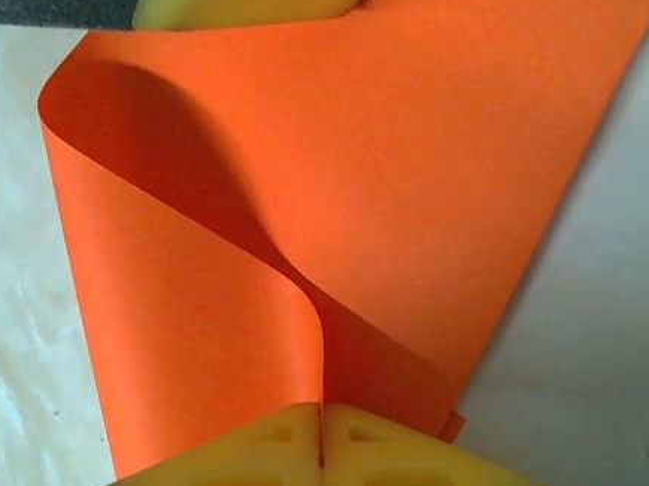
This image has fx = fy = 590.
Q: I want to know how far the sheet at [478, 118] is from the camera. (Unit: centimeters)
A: 8.1 centimeters
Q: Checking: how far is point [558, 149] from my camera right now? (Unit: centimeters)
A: 7.6 centimeters
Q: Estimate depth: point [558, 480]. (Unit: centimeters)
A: 7.9 centimeters
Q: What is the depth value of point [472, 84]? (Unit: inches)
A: 3.2 inches
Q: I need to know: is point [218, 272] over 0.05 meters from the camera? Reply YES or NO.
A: YES
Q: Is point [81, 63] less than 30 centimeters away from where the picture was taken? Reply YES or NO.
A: YES
